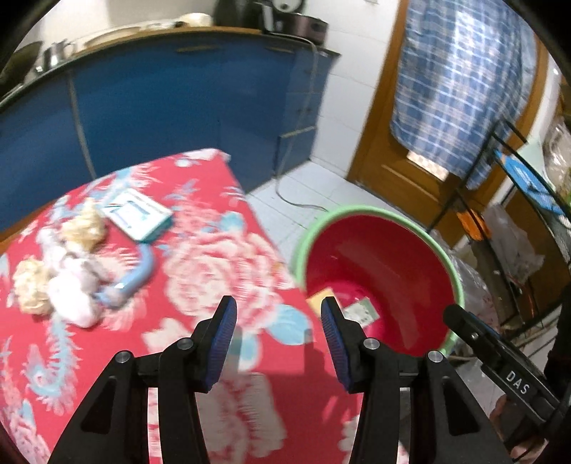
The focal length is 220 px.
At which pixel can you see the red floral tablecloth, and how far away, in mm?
[221,260], 207 mm

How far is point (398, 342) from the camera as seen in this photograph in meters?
0.349

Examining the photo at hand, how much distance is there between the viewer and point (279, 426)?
0.397ft

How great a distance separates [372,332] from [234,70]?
871 mm

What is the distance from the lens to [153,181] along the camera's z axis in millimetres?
273

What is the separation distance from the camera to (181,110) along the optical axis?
0.527 meters

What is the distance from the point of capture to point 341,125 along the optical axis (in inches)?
46.45

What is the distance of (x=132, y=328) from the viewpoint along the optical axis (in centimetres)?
14.9

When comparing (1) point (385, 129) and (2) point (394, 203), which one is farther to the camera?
(2) point (394, 203)

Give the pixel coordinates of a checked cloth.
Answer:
(460, 81)

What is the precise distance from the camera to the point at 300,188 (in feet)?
4.077

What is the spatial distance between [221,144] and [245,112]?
16.1 centimetres

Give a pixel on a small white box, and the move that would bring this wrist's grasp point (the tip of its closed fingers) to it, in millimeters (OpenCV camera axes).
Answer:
(137, 214), offset (-157, -67, 73)

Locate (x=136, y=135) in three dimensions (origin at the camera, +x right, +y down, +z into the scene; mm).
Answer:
(-398, -301, 460)

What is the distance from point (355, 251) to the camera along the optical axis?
1.269 feet

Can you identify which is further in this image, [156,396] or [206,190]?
[206,190]

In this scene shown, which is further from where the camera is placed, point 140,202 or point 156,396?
point 140,202

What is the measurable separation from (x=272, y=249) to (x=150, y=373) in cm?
17.2

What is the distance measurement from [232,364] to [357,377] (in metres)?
0.116

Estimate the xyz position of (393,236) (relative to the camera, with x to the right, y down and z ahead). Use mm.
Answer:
(187, -13, 333)
